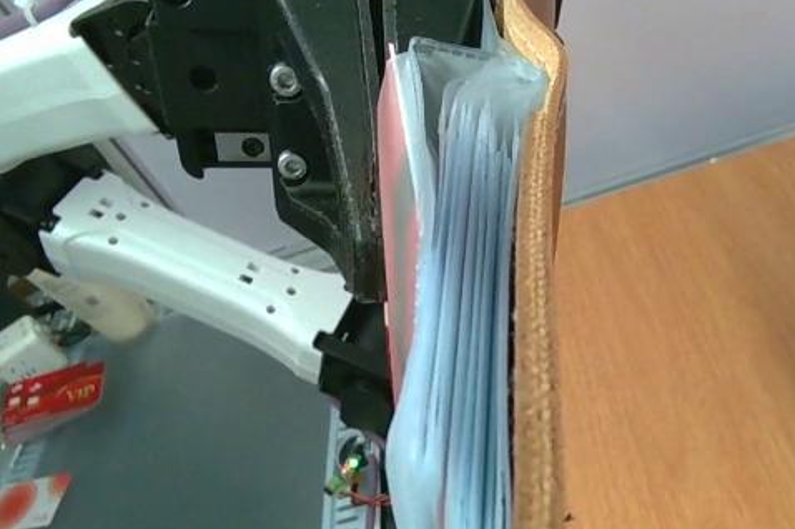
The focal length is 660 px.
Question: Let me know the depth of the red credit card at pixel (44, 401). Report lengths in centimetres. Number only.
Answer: 67.3

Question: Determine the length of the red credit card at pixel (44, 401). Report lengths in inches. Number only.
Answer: 4.5

